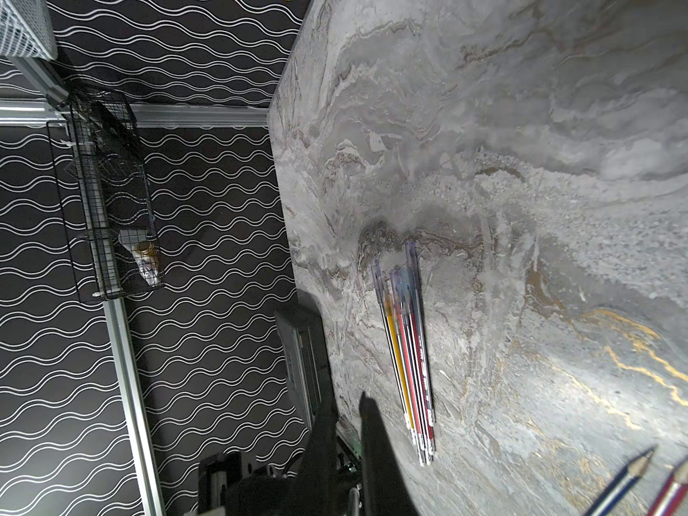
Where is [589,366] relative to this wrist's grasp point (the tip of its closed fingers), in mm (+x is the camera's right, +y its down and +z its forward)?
(146, 13, 76)

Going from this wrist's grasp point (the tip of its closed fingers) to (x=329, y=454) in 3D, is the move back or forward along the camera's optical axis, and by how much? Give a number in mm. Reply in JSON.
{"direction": "back", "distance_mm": 26}

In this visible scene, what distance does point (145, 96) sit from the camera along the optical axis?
0.641m

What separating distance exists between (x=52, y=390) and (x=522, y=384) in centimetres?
83.5

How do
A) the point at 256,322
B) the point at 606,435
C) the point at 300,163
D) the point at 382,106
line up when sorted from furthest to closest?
the point at 256,322
the point at 300,163
the point at 382,106
the point at 606,435

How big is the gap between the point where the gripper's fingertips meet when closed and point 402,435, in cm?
35.2

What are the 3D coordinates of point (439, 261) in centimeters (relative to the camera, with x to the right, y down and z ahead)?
(9.2, 0.3, 27.2)

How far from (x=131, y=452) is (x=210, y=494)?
65.1 cm

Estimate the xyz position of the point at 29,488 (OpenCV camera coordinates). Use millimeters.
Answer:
(-606, 417, 593)

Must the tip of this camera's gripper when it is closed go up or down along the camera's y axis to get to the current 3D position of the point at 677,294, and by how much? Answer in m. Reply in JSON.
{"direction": "up", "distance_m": 0.032}

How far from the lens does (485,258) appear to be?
22.6cm

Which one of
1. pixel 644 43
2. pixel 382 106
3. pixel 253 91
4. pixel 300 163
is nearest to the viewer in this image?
pixel 644 43

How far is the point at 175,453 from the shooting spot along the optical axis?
0.697 m

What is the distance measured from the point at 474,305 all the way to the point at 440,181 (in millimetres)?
105

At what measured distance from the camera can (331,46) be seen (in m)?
0.386

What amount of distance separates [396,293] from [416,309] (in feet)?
0.111

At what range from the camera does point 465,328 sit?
0.847 feet

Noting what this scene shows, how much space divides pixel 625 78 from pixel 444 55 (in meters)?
0.130

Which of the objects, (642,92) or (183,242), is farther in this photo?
(183,242)

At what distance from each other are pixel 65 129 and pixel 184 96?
0.241 m

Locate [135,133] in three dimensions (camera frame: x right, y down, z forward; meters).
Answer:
(-0.449, -0.251, 0.640)

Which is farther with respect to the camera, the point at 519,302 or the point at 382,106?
the point at 382,106

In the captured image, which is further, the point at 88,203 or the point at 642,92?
the point at 88,203

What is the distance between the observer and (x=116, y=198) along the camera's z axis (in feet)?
2.175

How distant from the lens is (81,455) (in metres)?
0.626

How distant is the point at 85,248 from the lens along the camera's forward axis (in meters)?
0.633

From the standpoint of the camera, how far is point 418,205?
0.287 meters
